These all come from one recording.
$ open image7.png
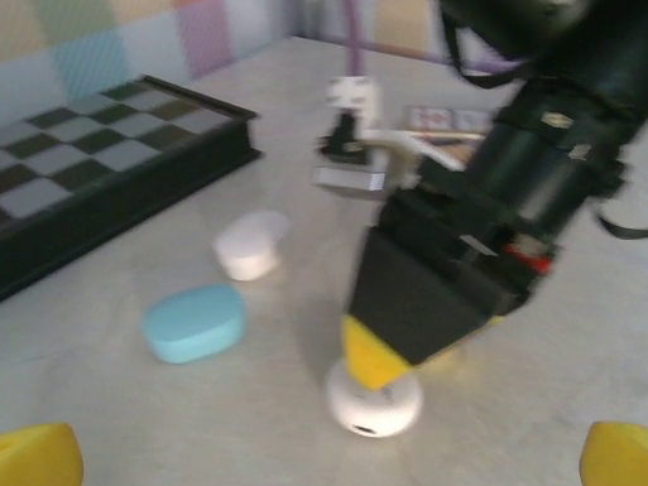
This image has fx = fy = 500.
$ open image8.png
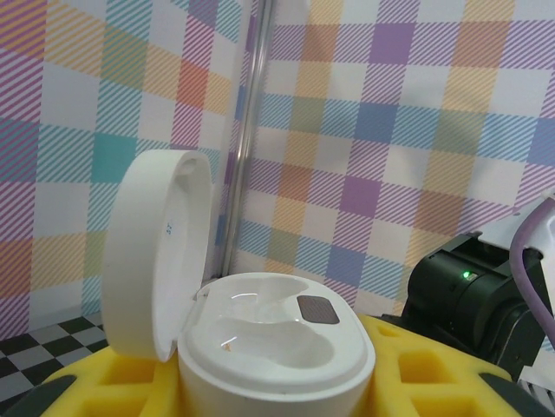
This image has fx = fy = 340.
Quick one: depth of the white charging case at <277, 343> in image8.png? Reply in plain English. Its depth is about 0.063 meters.
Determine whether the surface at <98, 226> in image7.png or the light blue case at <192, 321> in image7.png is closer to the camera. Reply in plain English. The light blue case at <192, 321> in image7.png is nearer the lens.
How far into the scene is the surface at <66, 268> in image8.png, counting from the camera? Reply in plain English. Depth: 0.580 meters.
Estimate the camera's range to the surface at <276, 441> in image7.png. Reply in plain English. I'd estimate 0.249 meters.
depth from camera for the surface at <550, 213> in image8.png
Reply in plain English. Looks like 0.253 meters.
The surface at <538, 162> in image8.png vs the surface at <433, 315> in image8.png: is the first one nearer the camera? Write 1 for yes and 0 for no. 0
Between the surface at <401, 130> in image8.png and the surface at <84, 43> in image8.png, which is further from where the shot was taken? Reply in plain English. The surface at <401, 130> in image8.png is farther.
